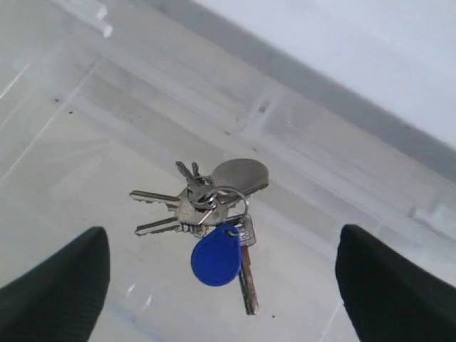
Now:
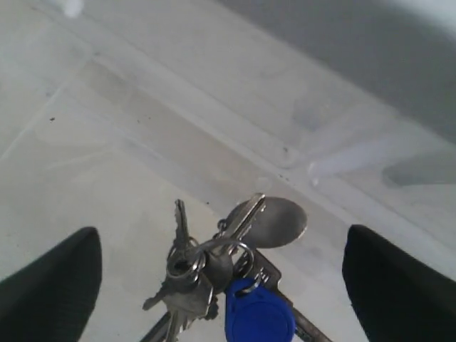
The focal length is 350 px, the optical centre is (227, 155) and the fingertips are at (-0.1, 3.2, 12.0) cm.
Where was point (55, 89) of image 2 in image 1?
[64, 97]
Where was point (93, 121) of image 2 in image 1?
[96, 121]
